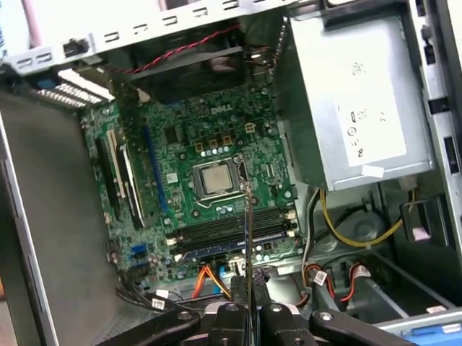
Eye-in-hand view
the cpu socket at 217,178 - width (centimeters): 4.6
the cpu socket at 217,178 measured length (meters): 0.066
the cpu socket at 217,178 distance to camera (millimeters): 357
